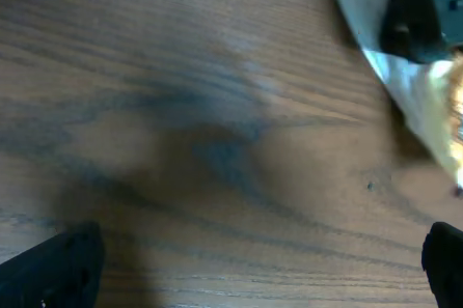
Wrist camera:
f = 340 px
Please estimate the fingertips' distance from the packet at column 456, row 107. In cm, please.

16.5

